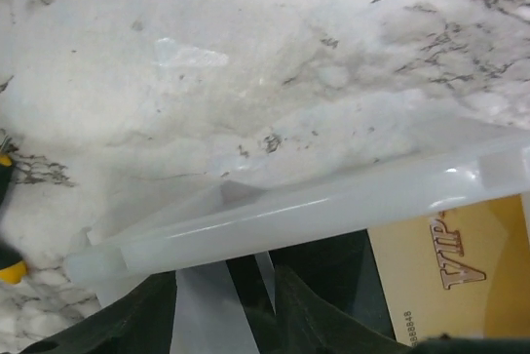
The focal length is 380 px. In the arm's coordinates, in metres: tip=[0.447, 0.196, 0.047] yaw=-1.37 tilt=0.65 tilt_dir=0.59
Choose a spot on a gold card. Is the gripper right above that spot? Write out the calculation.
Gold card: pixel (457, 270)
Spot straight below the gripper: (236, 261)
Gap right in the picture ≈ 0.083 m
Gap up in the picture ≈ 0.006 m, after correcting for the viewing angle (in raw pixels, the point is below the landing spot)
Picture right, in the arm's axes = (cos(yaw), sin(yaw)) = (cos(-1.37), sin(-1.37)) = (0.199, -0.980)
Picture up, in the arm's axes = (-sin(yaw), cos(yaw)) = (0.980, 0.199)
Move = gap right * picture right + gap up * picture up = 0.083 * (0.199, -0.980) + 0.006 * (0.980, 0.199) = (0.022, -0.080) m
Target = tip + move = (0.447, 0.196) + (0.022, -0.080) = (0.469, 0.116) m
Length of the move = sqrt(0.022^2 + (-0.080)^2) = 0.083 m
Lined up (within 0.02 m)? 0.083 >= 0.02, so no
